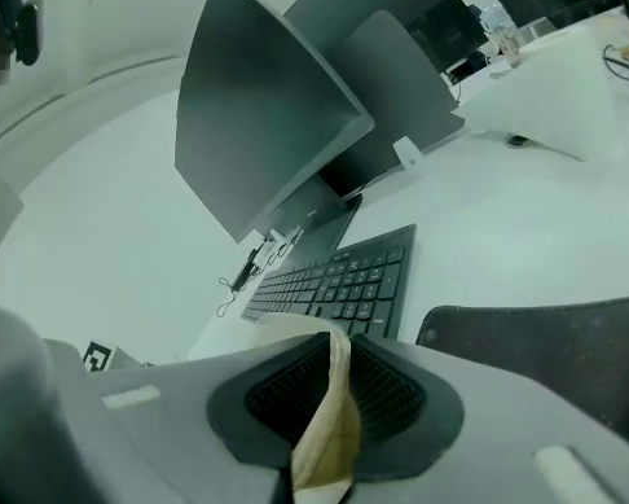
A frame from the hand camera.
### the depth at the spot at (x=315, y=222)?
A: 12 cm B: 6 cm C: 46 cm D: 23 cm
C

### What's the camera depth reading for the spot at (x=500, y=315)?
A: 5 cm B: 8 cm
B

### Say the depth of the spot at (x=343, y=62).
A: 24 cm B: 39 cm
A

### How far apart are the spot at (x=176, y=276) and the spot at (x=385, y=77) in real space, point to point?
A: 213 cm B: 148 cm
B

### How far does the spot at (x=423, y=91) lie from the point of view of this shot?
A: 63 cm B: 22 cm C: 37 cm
B

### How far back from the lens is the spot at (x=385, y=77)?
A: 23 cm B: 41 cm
A

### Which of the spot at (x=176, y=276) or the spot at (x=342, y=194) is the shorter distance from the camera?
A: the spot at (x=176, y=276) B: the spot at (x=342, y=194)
B

